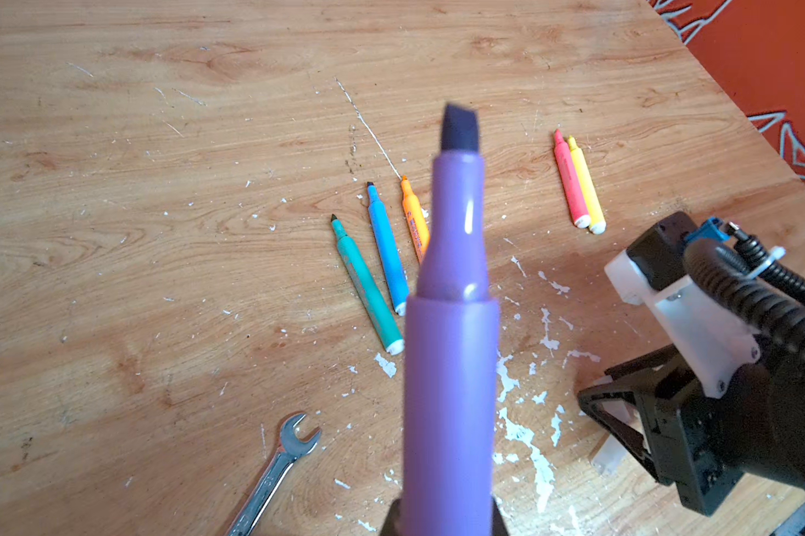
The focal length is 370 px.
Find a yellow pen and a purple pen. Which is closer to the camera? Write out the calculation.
Yellow pen: pixel (574, 148), depth ≈ 41.4 cm
Purple pen: pixel (453, 311), depth ≈ 5.1 cm
Comparison: 5.1 < 41.4
Closer to the camera: purple pen
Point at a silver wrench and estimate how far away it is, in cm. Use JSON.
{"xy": [292, 448], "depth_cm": 24.0}
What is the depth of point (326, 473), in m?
0.24
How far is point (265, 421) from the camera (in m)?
0.25
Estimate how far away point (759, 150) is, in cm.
51.5
